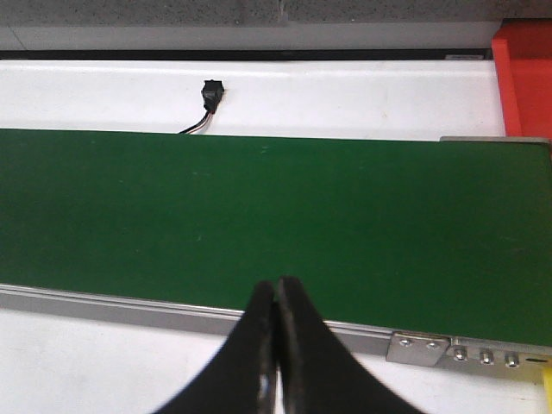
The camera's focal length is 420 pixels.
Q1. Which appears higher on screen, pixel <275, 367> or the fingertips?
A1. The fingertips

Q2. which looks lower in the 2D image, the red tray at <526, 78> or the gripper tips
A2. The gripper tips

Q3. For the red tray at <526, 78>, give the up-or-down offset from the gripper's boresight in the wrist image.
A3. Up by 3.1 centimetres

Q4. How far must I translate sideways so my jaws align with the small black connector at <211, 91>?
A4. Left by 7.5 centimetres

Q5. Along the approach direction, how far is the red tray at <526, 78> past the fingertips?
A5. 35.7 centimetres

